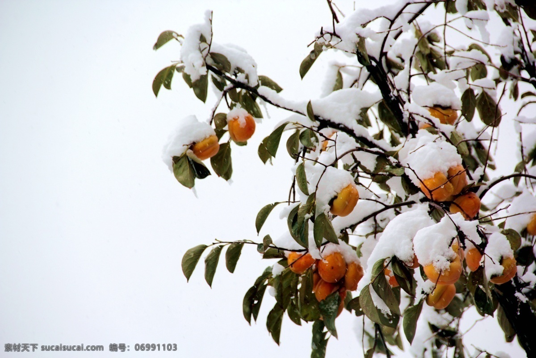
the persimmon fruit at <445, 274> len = 0.2 feet
